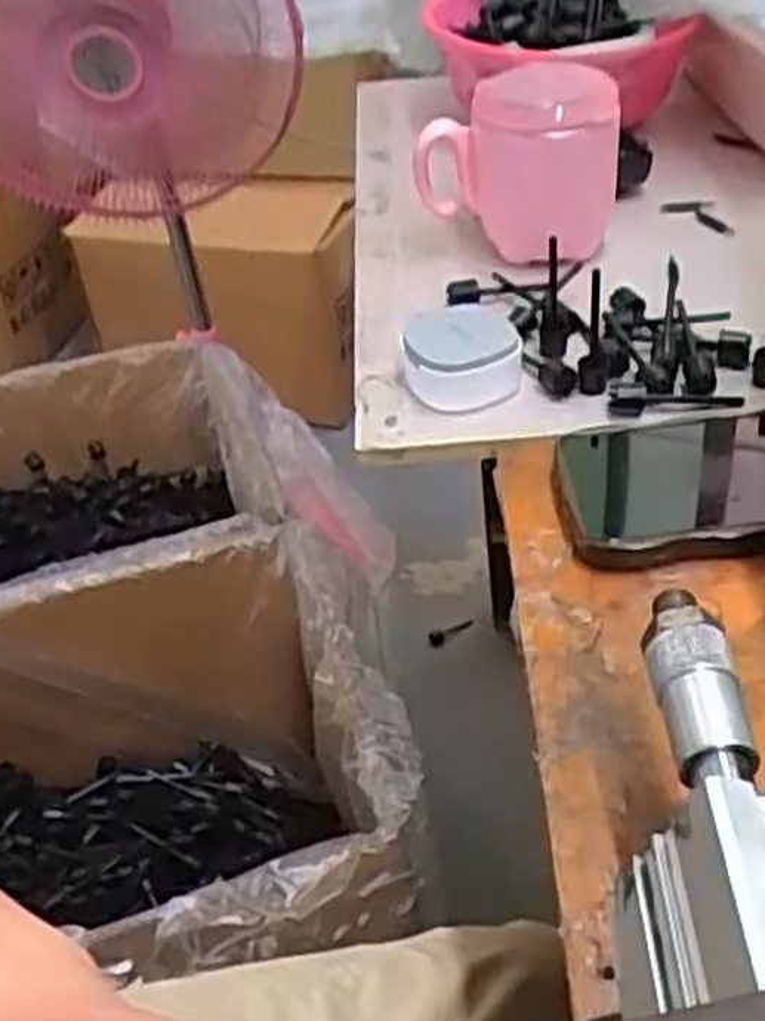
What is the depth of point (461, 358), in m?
0.53
